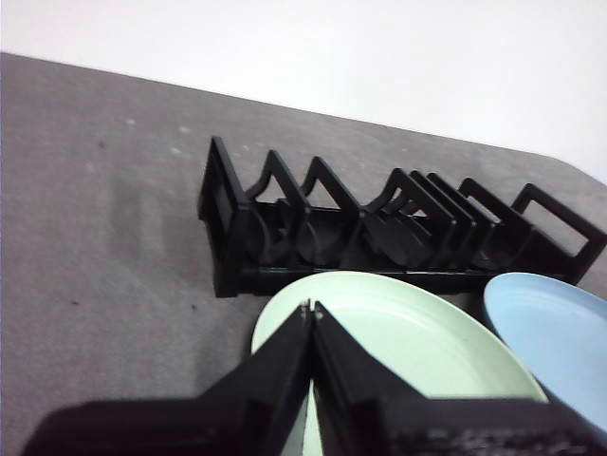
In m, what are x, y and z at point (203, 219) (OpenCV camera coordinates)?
(-0.100, -0.008, 0.400)

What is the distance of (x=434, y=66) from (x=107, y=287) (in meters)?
0.782

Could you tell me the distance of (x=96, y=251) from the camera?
0.322m

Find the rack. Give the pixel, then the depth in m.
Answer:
(379,229), 0.442 m

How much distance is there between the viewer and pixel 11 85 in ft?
1.733

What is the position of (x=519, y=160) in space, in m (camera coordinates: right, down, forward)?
(0.467, -0.154, 0.970)

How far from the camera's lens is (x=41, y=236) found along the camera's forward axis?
318mm

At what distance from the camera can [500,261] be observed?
440 millimetres

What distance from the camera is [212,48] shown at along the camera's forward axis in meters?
0.719

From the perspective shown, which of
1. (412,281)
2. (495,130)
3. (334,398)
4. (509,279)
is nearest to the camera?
(334,398)

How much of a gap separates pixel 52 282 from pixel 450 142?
841 mm

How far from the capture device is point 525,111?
100.9cm

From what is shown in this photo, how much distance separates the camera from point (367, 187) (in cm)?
58.7

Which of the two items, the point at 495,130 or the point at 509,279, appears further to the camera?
the point at 495,130

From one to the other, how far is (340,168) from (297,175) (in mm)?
87

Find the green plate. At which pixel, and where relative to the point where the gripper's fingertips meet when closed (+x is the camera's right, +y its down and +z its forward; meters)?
[408, 332], offset (0.078, 0.057, 0.214)

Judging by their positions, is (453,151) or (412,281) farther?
(453,151)

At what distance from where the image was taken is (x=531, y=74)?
0.955 meters

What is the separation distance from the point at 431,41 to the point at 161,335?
777 millimetres
